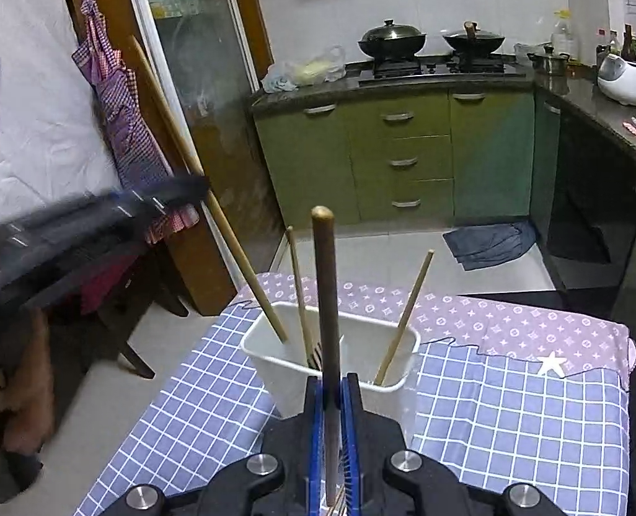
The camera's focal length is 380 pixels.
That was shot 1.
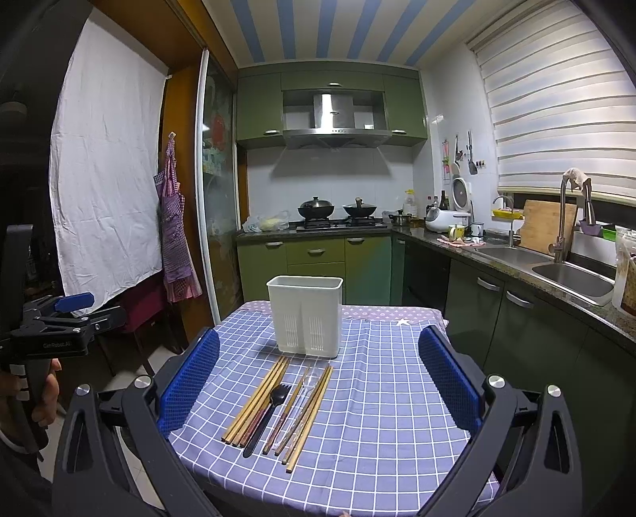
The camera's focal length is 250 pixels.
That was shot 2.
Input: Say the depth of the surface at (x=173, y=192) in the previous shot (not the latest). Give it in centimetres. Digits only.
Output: 18.6
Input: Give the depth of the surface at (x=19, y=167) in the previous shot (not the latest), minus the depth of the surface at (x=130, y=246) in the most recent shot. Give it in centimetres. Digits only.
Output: -19.0
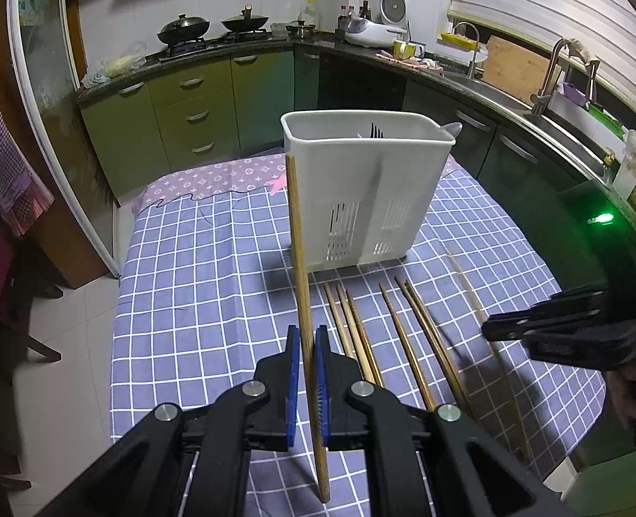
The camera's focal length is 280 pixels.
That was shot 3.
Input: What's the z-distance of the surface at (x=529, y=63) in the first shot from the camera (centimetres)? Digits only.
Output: 157.0
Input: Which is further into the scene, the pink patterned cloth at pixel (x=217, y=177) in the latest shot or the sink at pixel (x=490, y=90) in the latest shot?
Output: sink
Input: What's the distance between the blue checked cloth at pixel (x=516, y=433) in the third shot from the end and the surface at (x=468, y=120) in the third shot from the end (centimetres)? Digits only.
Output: 151.3
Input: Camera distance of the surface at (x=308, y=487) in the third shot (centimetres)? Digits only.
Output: 17.0
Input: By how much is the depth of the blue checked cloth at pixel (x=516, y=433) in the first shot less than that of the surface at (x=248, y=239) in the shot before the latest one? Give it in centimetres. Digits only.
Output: 160.8
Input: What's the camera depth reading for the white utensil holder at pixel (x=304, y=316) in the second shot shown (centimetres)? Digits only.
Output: 47.4
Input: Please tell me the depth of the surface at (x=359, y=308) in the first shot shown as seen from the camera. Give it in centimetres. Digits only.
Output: 55.5
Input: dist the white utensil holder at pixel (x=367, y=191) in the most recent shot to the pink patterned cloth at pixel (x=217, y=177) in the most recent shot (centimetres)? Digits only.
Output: 29.3
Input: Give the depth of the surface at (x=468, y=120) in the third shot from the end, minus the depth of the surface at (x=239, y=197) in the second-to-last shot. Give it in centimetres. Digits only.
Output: -61.1
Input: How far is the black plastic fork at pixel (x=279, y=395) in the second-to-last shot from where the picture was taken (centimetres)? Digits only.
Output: 37.7
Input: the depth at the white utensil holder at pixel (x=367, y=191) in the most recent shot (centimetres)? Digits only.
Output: 23.1
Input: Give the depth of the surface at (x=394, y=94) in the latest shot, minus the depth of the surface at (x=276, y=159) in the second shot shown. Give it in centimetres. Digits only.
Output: -135.1
